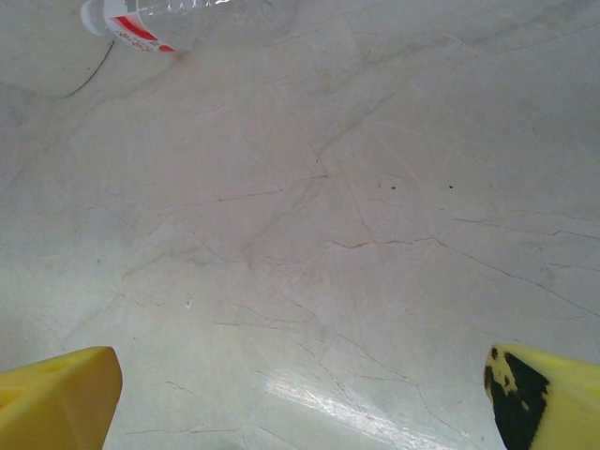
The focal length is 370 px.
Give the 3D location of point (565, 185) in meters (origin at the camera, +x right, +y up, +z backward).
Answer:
(0.137, 0.021, -0.185)

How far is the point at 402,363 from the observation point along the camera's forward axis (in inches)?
8.60

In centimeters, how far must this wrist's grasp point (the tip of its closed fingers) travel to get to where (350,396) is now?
16.1

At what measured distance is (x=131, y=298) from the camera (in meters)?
0.351

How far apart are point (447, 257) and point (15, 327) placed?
0.517 metres

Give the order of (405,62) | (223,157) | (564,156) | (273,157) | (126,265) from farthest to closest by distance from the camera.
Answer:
(126,265) → (223,157) → (273,157) → (405,62) → (564,156)

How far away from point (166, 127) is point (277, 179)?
14.3cm

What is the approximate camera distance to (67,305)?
1.332ft

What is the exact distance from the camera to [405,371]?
217mm

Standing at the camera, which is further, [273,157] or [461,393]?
[273,157]

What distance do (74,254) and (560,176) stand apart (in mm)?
445

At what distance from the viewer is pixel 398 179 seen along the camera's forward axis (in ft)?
0.753

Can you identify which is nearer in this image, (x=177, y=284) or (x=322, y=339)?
(x=322, y=339)

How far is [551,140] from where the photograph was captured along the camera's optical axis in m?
0.190

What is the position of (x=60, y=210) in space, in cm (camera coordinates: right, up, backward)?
(-27.7, 1.9, -43.1)

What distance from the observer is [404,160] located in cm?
22.9

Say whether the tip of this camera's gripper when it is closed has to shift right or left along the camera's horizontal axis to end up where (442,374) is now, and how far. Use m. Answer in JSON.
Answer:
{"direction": "right", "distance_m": 0.082}

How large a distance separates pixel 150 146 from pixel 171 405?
0.777 ft

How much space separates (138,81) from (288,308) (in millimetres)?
284

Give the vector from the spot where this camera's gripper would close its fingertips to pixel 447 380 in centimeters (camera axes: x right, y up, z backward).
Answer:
(8.4, -5.1, -11.2)

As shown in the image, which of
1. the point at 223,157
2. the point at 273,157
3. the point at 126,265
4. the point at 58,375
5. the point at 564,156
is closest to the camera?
the point at 58,375

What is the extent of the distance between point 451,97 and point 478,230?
0.265ft

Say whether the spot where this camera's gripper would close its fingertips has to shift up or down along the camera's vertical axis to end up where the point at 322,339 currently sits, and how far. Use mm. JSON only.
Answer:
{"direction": "down", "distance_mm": 41}

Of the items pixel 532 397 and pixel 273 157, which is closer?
pixel 532 397

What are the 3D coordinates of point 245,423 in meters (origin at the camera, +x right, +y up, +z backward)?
(-0.037, -0.146, -0.272)

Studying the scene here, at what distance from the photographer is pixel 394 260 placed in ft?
0.743

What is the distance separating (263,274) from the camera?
275 mm
